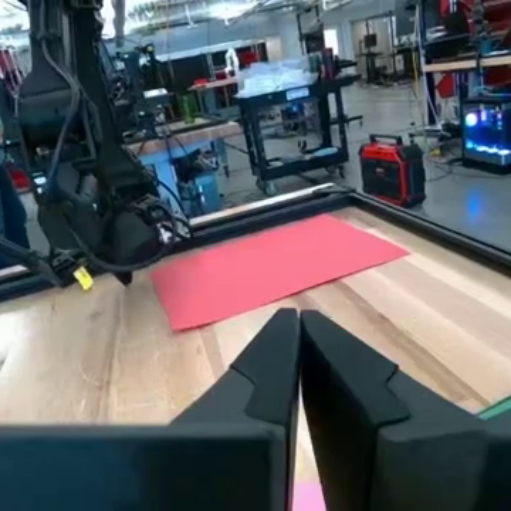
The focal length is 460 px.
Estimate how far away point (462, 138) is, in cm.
368.6
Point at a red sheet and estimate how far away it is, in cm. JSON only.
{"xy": [243, 274], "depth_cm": 61.8}
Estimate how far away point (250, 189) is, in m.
3.407
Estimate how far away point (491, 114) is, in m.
3.382
